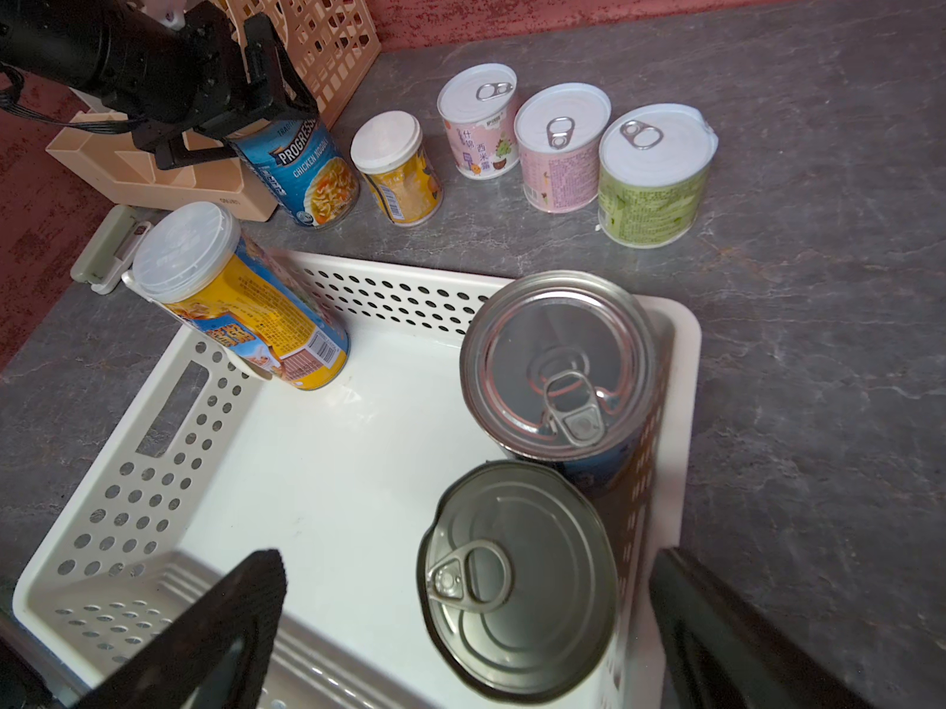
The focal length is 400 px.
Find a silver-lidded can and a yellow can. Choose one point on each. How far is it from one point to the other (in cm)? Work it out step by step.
Silver-lidded can: at (517, 579), depth: about 14.6 cm
Yellow can: at (386, 151), depth: about 34.3 cm
Gap in the image plane: about 25.2 cm
Depth gap = 34.3 - 14.6 = 19.7 cm
Total distance = sqrt(gap in the image plane^2 + depth gap^2) = sqrt(25.2^2 + 19.7^2) = 32.0 cm
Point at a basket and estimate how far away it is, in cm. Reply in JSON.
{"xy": [237, 464], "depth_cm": 32.9}
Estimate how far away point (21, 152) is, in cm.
52.0
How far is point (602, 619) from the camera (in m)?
0.133
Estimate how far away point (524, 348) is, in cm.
18.4
